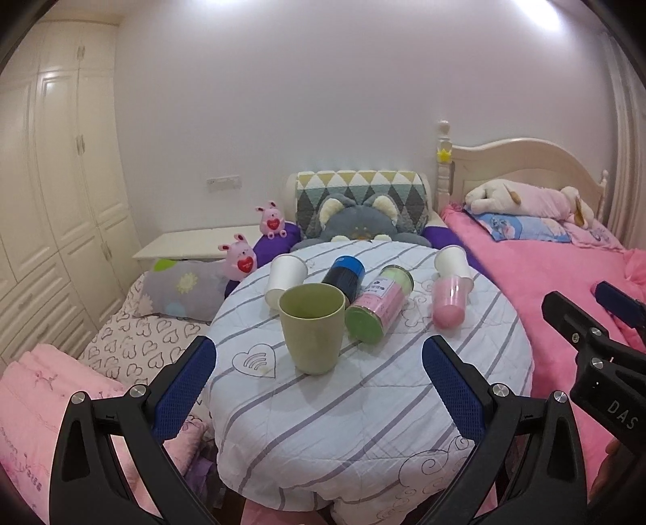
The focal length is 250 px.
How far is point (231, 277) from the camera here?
76.5 cm

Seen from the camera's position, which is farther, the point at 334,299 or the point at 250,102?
the point at 250,102

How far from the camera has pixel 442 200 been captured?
48.44 inches

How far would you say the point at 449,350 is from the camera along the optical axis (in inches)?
3.56

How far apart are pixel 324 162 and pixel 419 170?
0.522m

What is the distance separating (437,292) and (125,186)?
2.115 m

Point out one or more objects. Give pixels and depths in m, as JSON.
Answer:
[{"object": "pink-labelled can", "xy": [378, 309], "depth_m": 0.322}, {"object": "blue-capped can", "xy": [343, 277], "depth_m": 0.398}, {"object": "green cup", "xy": [313, 327], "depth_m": 0.256}, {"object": "grey cat cushion", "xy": [357, 224], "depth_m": 1.053}, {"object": "round table", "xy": [363, 436], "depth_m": 0.218}, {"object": "pink cup", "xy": [450, 303], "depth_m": 0.324}]

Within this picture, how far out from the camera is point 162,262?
3.924 feet

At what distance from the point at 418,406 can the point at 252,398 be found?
200 millimetres

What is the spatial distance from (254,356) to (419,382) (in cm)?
22.7

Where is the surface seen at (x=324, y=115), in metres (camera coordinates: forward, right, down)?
(1.134, 0.034, -0.789)

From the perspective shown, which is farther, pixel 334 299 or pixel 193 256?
pixel 193 256

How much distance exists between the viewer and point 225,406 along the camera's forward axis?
26.6 cm

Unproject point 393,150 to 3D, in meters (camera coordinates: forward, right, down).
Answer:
(1.182, 0.406, -0.618)

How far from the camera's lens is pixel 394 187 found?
114.1 cm

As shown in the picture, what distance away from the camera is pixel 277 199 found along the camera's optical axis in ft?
4.621

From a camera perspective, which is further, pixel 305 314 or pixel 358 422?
pixel 305 314

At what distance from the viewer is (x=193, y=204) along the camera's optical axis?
148.5cm
